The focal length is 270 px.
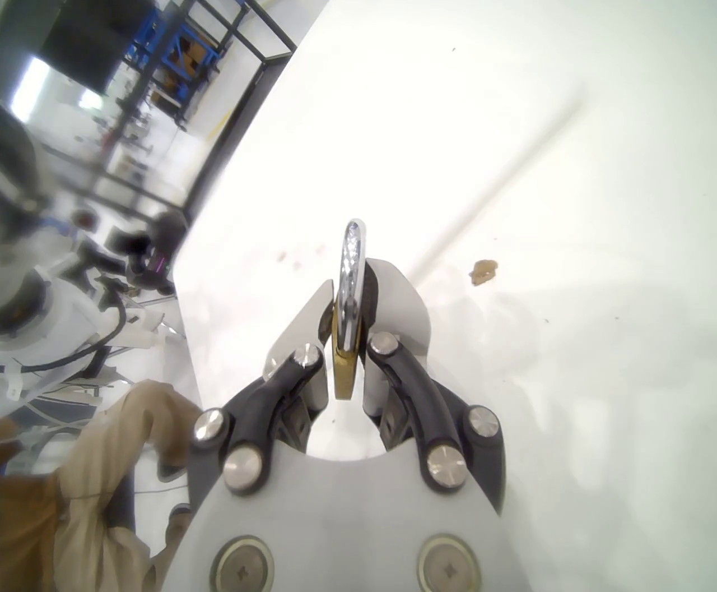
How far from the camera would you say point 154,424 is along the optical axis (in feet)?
2.315

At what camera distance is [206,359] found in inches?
11.04

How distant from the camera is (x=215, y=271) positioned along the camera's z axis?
0.327 metres

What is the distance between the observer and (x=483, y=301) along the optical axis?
12.9cm

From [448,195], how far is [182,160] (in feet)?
11.135

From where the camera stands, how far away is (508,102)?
14.8 cm

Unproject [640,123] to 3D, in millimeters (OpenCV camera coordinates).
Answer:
(126, -70, 106)

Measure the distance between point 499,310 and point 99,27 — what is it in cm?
423.6

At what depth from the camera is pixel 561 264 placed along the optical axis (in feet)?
0.370

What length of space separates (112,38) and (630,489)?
427.6cm

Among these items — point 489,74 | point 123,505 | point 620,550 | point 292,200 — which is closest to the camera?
point 620,550

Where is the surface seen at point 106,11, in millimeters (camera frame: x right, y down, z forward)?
(-2453, -2717, 2334)

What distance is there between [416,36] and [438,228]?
0.184 meters

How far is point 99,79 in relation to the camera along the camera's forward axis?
8.038 ft

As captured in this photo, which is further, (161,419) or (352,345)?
(161,419)

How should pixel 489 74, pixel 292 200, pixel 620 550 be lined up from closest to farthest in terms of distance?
pixel 620 550
pixel 489 74
pixel 292 200

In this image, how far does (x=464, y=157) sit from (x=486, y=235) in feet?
0.175

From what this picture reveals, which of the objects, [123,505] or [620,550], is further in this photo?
[123,505]

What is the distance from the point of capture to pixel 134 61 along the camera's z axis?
2.627 metres

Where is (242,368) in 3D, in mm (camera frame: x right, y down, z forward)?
(-97, 74, 235)

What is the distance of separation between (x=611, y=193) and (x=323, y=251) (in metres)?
0.170

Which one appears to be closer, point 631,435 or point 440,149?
point 631,435

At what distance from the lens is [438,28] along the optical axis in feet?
0.666
